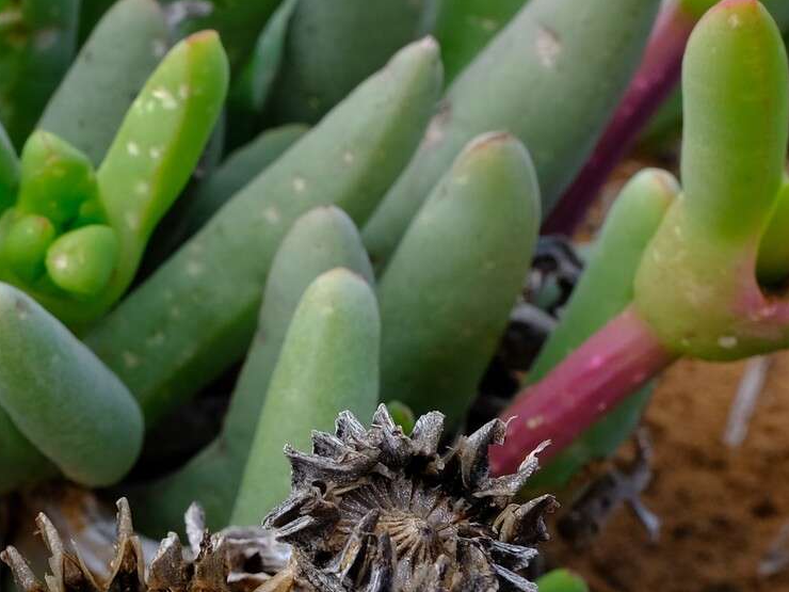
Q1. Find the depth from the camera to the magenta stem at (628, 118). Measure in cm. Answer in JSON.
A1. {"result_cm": 25.8}

